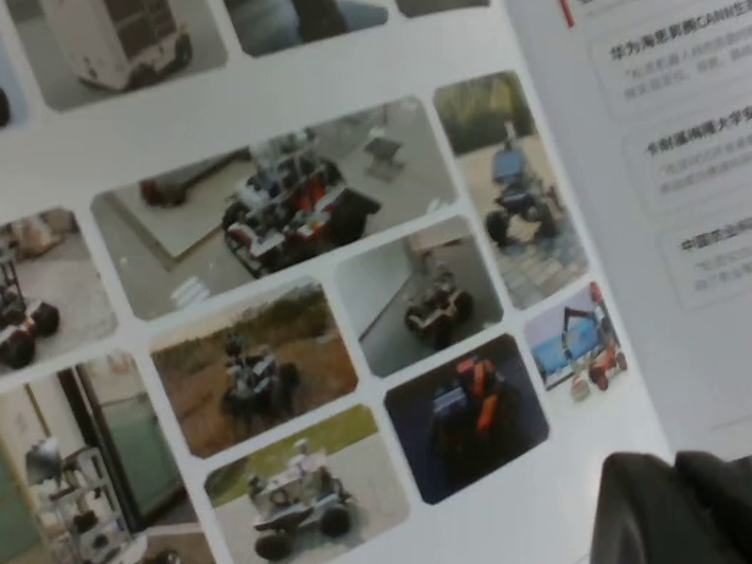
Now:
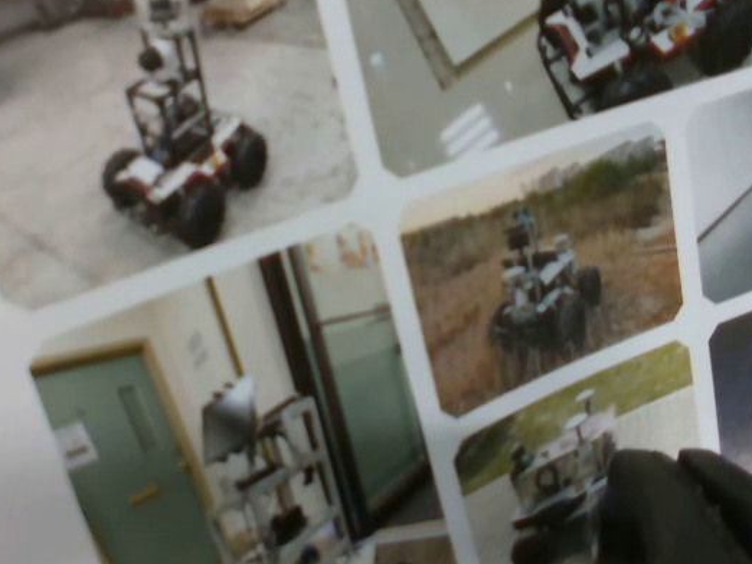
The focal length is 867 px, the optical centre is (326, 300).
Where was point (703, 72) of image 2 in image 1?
[336, 244]
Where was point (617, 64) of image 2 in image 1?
[278, 246]
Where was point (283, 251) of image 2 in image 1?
[72, 367]
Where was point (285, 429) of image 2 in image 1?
[80, 466]
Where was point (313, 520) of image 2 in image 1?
[102, 519]
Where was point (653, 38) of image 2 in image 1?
[298, 229]
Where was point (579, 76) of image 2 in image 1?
[256, 255]
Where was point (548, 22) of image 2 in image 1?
[229, 229]
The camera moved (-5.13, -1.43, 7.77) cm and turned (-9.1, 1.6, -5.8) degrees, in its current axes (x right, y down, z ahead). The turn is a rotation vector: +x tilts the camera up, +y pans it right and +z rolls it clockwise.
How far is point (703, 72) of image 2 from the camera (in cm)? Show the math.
In image 1: (336, 244)
Lens distortion: small
Without the rotation = (336, 244) rotated by (9.1, -1.6, 5.8) degrees = (325, 103)
Disparity in x = 325 − 703 = -378 px
Pixels from centre = 325 − 326 = -1 px
Depth = (focal length × move right − pixels from centre × move ahead) / disparity = (867 × (-5.13) − (-1) × 7.77) / (-378) = (-4447.71 − (-7.77)) / (-378) = -4439.94 / (-378) = 11.7 cm
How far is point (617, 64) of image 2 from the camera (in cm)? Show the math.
In image 1: (278, 246)
Lens distortion: small
Without the rotation = (278, 246) rotated by (9.1, -1.6, 5.8) degrees = (265, 99)
Disparity in x = 265 − 617 = -352 px
Pixels from centre = 265 − 326 = -61 px
Depth = (focal length × move right − pixels from centre × move ahead) / disparity = (867 × (-5.13) − (-61) × 7.77) / (-352) = (-4447.71 − (-473.97)) / (-352) = -3973.74 / (-352) = 11.3 cm
